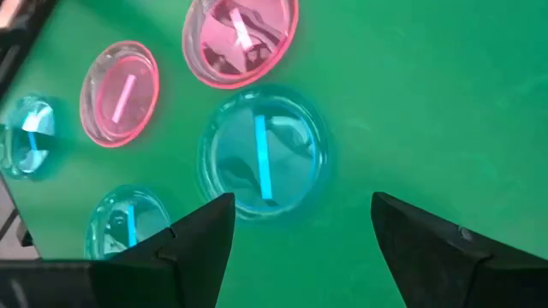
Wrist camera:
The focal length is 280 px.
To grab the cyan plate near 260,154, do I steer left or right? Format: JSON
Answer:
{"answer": "left"}
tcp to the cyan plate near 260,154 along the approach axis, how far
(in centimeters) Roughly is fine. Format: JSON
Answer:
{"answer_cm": 20}
